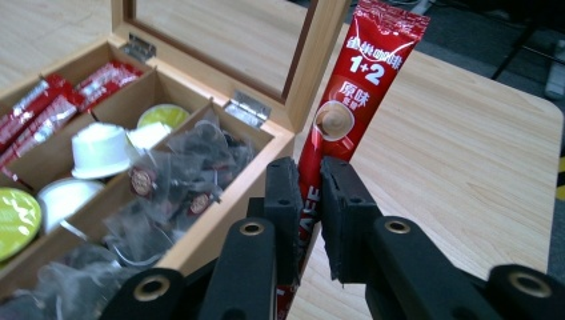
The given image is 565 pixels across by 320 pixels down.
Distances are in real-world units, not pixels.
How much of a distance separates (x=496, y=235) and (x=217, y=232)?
0.255 meters

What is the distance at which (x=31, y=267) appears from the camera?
17.4 cm

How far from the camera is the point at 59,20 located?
42.5 cm

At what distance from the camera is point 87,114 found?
234 millimetres

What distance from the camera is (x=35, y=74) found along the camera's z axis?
0.255m

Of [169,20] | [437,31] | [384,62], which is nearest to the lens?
[384,62]

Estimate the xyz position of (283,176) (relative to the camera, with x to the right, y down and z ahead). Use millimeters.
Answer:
(0, 5, 91)

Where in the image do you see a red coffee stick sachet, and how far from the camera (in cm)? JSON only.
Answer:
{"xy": [360, 94], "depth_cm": 9.2}

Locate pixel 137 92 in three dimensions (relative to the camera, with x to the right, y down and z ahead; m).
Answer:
(-0.131, -0.061, 0.263)

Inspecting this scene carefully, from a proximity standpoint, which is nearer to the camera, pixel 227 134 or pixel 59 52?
pixel 227 134

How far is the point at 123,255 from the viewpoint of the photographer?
189 mm

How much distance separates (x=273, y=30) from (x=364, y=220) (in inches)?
16.55

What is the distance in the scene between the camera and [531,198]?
293 mm

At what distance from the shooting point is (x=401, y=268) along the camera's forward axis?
0.182 feet

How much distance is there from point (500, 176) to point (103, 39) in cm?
43.4

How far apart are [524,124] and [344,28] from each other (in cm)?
27.5

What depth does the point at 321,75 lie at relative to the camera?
0.693ft

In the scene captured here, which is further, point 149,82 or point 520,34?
point 520,34
